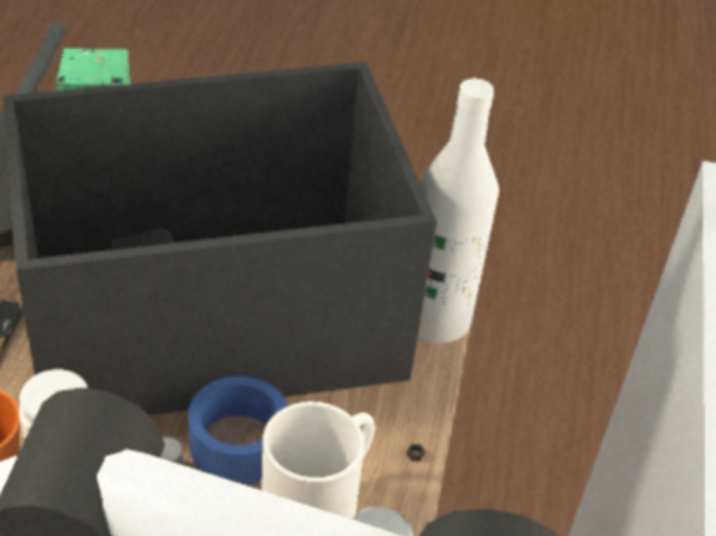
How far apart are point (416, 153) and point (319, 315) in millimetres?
1739

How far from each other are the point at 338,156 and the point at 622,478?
519 mm

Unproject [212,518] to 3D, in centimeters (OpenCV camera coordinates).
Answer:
(-9.6, 16.7, 78.9)

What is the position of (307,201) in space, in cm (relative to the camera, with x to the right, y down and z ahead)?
(-5.9, -7.6, 139.3)

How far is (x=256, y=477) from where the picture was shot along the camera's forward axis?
1.14m

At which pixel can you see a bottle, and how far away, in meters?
(459, 218), 1.185 meters

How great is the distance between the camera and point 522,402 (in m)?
2.32

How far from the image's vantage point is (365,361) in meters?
1.22

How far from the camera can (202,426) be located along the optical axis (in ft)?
3.72

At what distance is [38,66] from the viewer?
1525 millimetres

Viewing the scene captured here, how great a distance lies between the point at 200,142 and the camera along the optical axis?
1296 mm

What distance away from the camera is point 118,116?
124.7cm

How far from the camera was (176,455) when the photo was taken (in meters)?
1.12
